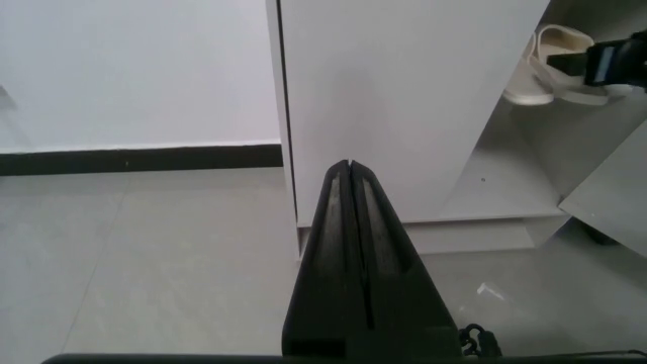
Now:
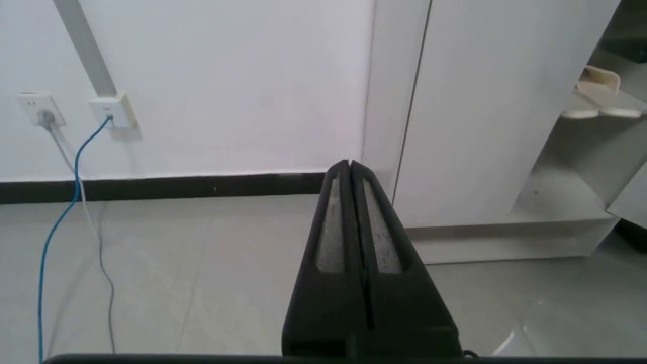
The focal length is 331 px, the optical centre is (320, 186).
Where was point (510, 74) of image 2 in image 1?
[419, 47]
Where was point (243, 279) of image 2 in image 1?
[143, 273]
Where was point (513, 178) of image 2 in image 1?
[441, 174]
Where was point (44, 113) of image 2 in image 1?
out of view
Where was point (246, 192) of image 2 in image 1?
[160, 168]
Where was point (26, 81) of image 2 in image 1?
out of view
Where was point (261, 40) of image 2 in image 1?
out of view
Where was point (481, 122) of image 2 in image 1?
[389, 111]
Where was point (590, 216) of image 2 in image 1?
[539, 213]
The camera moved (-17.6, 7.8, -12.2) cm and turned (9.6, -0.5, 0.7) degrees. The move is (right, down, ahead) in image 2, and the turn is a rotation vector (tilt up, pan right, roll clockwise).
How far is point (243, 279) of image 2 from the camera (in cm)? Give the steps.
Same point in image 1: (143, 273)
Lens distortion: small
Without the rotation = (143, 273) rotated by (-9.6, 0.5, -0.7) degrees = (137, 337)
Shift in x = 137 − 243 = -106 px
Pixels from centre = 137 − 320 = -183 px
Depth = (focal length × move right − pixels from centre × move ahead) ÷ shift = (331 × (-17.6) − (-183) × (-12.2)) ÷ (-106) = (-5825.6 − 2232.6) ÷ (-106) = -8058.2 ÷ (-106) = 76.0 cm
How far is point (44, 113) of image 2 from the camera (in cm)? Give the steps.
Same point in image 1: out of view, so can't triangulate
Depth by eye ≈ 75.3 cm
